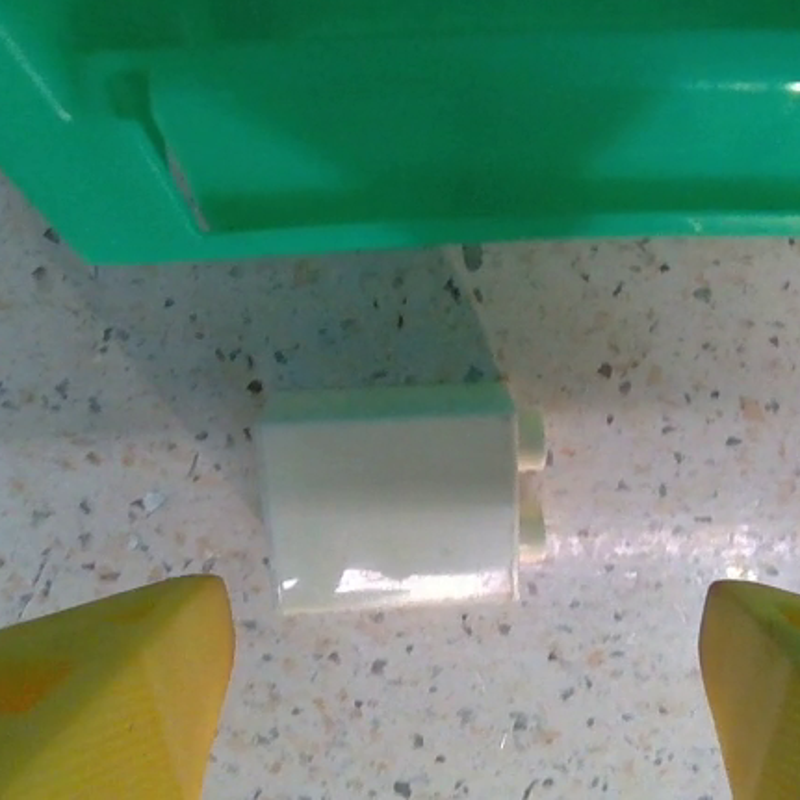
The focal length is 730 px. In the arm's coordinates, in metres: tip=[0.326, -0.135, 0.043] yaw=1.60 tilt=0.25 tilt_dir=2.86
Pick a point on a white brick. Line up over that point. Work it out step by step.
White brick: at (394, 503)
Spot straight below the gripper: (456, 551)
Error right in the image ≈ -0.009 m
Error up in the image ≈ 0.008 m
Image right, in the arm's axes = (cos(yaw), sin(yaw)) = (cos(1.60), sin(1.60)) = (-0.029, 1.000)
Image up, in the arm's axes = (-sin(yaw), cos(yaw)) = (-1.000, -0.029)
Move = error right * image right + error up * image up = -0.009 * (-0.029, 1.000) + 0.008 * (-1.000, -0.029) = (-0.008, -0.009) m
Goal = tip + move = (0.326, -0.135) + (-0.008, -0.009) = (0.318, -0.144) m
Length of the move = sqrt((-0.008)^2 + (-0.009)^2) = 0.012 m
Lined up before the move (within 0.02 m)? 0.012 < 0.02, so yes
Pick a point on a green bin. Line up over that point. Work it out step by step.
Green bin: at (511, 95)
Spot straight below the gripper: (456, 551)
Error right in the image ≈ 0.004 m
Error up in the image ≈ 0.063 m
Image right, in the arm's axes = (cos(yaw), sin(yaw)) = (cos(1.60), sin(1.60)) = (-0.029, 1.000)
Image up, in the arm's axes = (-sin(yaw), cos(yaw)) = (-1.000, -0.029)
Move = error right * image right + error up * image up = 0.004 * (-0.029, 1.000) + 0.063 * (-1.000, -0.029) = (-0.063, 0.002) m
Goal = tip + move = (0.326, -0.135) + (-0.063, 0.002) = (0.263, -0.133) m
Length of the move = sqrt((-0.063)^2 + 0.002^2) = 0.063 m
Lined up before the move (within 0.02 m)? 0.063 >= 0.02, so no
